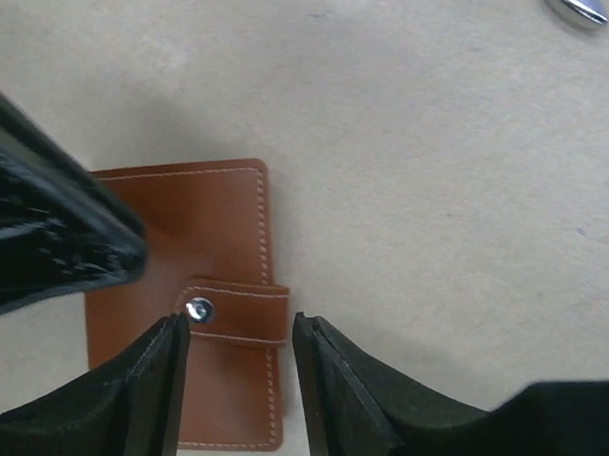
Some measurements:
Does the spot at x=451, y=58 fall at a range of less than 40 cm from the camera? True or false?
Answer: True
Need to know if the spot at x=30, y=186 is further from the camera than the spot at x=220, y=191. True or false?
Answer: False
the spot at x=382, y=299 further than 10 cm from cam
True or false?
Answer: True
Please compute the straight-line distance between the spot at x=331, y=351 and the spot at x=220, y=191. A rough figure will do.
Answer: 9 cm
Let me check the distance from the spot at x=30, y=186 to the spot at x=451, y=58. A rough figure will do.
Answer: 14 cm
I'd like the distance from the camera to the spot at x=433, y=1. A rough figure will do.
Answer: 18 cm
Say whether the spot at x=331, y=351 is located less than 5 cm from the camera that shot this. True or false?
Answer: False
